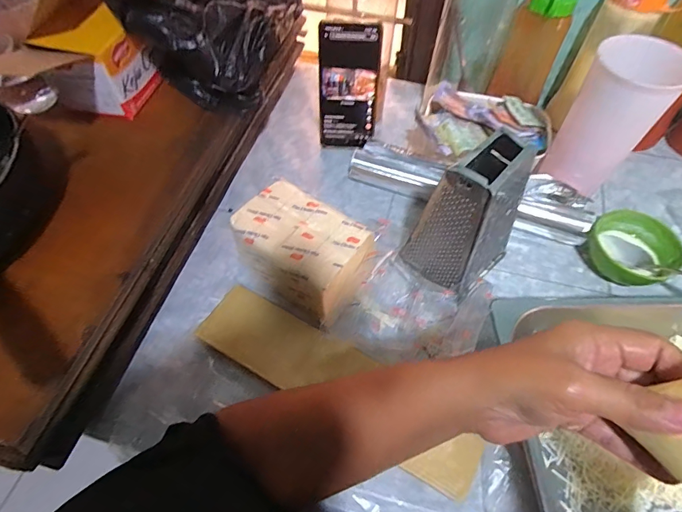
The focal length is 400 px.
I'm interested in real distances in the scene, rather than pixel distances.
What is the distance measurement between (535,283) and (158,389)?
1.393ft

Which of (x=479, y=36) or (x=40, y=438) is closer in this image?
(x=40, y=438)

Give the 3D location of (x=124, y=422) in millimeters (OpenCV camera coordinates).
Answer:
(-205, 158, 383)

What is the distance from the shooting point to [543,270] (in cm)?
48.2

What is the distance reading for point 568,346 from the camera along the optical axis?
225 mm

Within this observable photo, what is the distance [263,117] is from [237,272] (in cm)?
24.6

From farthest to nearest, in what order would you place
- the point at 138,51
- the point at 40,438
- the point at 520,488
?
the point at 138,51 > the point at 520,488 > the point at 40,438

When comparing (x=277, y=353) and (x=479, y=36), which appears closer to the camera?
(x=277, y=353)

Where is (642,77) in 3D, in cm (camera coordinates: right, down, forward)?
(28.8, -17.1, 38.4)

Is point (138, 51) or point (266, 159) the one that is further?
point (266, 159)

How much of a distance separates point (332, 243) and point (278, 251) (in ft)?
0.182

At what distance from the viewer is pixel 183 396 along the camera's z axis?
0.394 metres

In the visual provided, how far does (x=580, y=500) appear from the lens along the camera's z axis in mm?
348

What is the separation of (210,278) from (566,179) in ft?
1.445

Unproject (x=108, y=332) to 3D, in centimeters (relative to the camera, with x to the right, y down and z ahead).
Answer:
(-20.4, 6.7, 35.3)

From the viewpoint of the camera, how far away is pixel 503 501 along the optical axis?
0.345 meters

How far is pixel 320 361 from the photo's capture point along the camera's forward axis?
1.308 feet

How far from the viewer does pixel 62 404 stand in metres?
0.324

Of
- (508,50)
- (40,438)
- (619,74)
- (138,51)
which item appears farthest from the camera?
(508,50)

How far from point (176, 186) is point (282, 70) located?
11.72 inches

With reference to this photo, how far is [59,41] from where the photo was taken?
0.470 meters

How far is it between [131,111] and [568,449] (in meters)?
0.599

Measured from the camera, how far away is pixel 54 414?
319 millimetres
